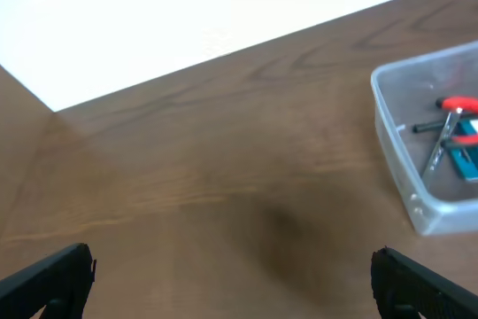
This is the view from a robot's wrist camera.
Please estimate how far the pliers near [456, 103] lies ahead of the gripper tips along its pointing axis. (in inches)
roughly 11 in
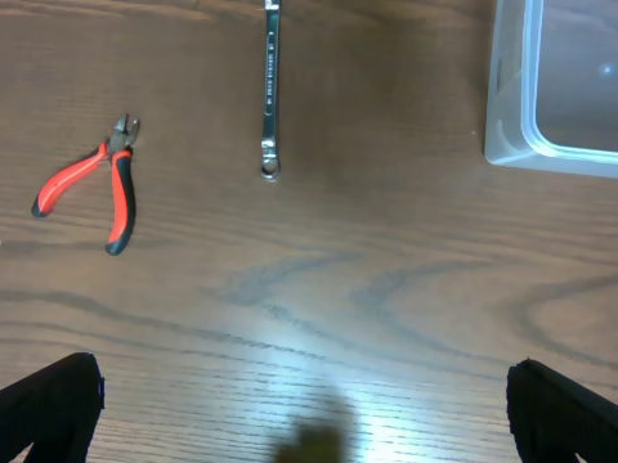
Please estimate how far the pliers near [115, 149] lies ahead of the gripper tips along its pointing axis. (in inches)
roughly 10 in
